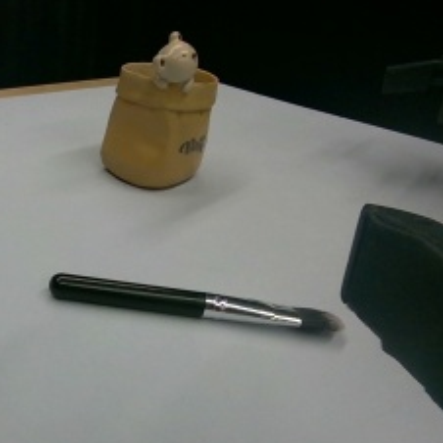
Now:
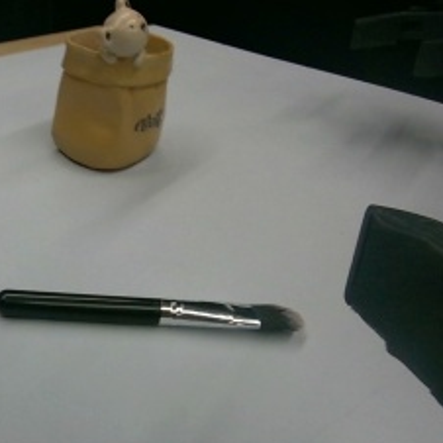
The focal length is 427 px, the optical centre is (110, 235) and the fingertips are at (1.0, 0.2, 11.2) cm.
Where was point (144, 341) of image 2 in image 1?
[187, 332]
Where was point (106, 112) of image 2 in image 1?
[154, 133]
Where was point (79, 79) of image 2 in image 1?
[131, 102]
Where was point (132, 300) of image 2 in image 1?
[178, 291]
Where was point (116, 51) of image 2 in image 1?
[168, 78]
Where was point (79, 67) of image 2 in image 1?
[132, 92]
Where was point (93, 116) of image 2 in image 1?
[141, 136]
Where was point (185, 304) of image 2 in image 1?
[228, 299]
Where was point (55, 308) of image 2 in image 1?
[105, 293]
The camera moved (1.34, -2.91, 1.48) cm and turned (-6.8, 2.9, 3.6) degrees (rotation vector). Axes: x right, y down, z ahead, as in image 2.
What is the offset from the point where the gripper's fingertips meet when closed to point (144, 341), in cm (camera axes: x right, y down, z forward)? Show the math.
In image 1: (187, 332)
Lens distortion: small
With the camera's turn undone = (187, 332) rotated by (6.8, -2.9, -3.6) degrees = (168, 275)
Shift in y = 275 - 341 = -66 px
Pixels from centre = 275 - 235 = 40 px
Depth = (focal length * move down - pixels from centre * move ahead) / shift = (427 * (-2.91) - 40 * 1.48) / (-66) = (-1242.57 - 59.2) / (-66) = -1301.77 / (-66) = 19.7 cm
Right of the camera = (x - centre x) * depth / focal length = (144 - 110) * 19.7 / 427 = 1.6 cm
Down from the camera = (y - centre y) * depth / focal length = (341 - 235) * 19.7 / 427 = 4.9 cm
From the fingertips = (right, down, depth) - fingertips = (1.6, 4.9, 19.7) - (1.0, 0.2, 11.2) = (0.6, 4.7, 8.5) cm
If I closed now, would that point be between the fingertips? no
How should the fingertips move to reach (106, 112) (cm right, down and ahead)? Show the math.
In image 1: (154, 133)
Lens distortion: small
With the camera's turn undone = (154, 133) rotated by (6.8, -2.9, -3.6) degrees = (125, 76)
Shift in y = 76 - 112 = -36 px
Pixels from centre = 76 - 235 = -159 px
Depth = (focal length * move down - pixels from centre * move ahead) / shift = (427 * (-2.91) - (-159) * 1.48) / (-36) = (-1242.57 - (-235.32)) / (-36) = -1007.25 / (-36) = 28.0 cm
Right of the camera = (x - centre x) * depth / focal length = (106 - 110) * 28.0 / 427 = -0.3 cm
Down from the camera = (y - centre y) * depth / focal length = (112 - 235) * 28.0 / 427 = -8.1 cm
From the fingertips = (right, down, depth) - fingertips = (-0.3, -8.1, 28.0) - (1.0, 0.2, 11.2) = (-1.3, -8.3, 16.8) cm
If I closed now, would that point be between the fingertips? no
